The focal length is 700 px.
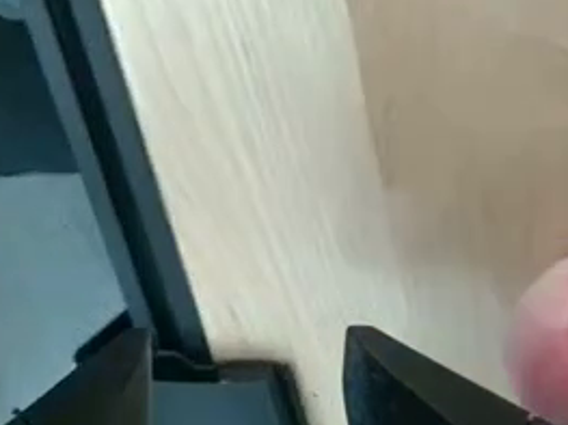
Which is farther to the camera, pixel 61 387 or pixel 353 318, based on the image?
pixel 353 318

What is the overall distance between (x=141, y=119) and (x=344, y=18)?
0.139ft

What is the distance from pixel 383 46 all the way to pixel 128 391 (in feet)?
0.201

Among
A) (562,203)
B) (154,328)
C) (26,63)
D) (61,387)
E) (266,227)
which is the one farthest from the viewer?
(26,63)

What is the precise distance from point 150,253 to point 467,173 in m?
0.065

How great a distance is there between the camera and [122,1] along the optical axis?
0.118 metres

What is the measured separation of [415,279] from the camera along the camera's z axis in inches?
4.72

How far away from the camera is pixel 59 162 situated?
58.1cm

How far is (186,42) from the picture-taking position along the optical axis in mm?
117

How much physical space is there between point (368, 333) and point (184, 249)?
0.046 meters

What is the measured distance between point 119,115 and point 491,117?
65 mm

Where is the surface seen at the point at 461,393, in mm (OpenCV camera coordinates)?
(20, 21, 83)

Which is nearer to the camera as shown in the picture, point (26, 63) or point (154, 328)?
point (154, 328)

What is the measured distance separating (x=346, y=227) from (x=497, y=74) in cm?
3.4

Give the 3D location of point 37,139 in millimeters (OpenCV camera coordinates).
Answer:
(-205, -61, 559)

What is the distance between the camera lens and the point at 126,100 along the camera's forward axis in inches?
4.99

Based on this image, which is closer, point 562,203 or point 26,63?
point 562,203

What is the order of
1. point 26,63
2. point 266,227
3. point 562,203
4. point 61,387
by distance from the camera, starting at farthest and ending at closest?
point 26,63 > point 266,227 > point 562,203 > point 61,387

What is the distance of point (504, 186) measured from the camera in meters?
0.108

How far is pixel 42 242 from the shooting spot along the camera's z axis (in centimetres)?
123.5

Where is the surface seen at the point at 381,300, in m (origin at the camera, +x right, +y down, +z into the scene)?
(0.016, 0.015, 0.124)

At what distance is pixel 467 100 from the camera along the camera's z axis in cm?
10.4

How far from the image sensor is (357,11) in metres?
0.105
